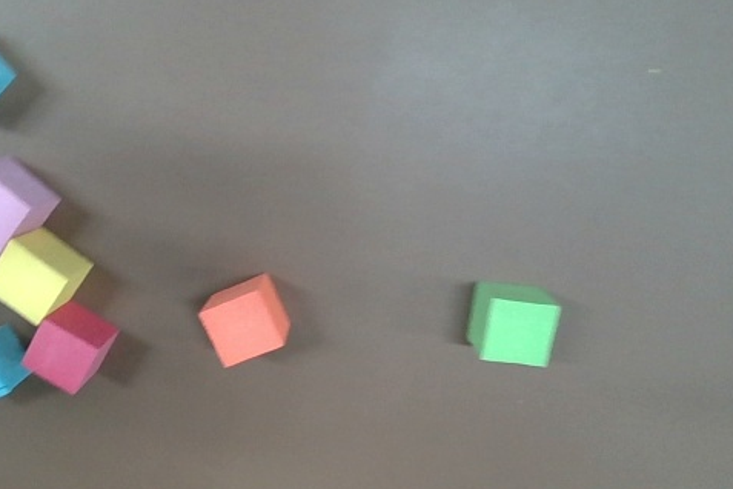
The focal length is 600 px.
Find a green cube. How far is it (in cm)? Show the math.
Pixel: (517, 323)
Endpoints: (467, 319), (557, 329)
Size in pixels = √((557 - 467)² + (329 - 319)²) = 91 px
Real size ≈ 8.5 cm
Distance from the camera = focal length · real size / size in pixels = 600 · 8.5 / 91 = 56.0 cm
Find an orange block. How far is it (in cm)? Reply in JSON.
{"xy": [243, 320], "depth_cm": 55.1}
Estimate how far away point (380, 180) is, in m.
0.556
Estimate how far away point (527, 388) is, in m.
0.613
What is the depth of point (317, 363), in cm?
62.4
